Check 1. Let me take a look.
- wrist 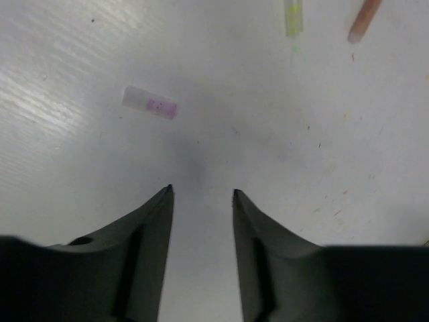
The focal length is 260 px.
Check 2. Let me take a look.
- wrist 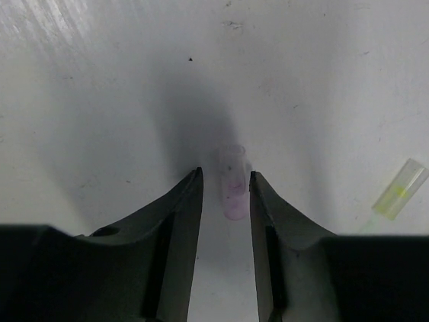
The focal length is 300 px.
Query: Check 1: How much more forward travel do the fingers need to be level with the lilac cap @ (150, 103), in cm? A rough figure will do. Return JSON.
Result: {"result_cm": 8}
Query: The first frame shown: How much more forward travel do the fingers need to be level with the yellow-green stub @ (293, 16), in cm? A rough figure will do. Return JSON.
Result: {"result_cm": 15}
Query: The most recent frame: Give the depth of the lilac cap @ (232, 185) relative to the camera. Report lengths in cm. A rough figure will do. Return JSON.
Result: {"result_cm": 16}
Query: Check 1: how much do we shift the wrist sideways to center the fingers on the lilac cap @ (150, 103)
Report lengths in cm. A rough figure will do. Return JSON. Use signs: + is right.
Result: {"right_cm": -4}
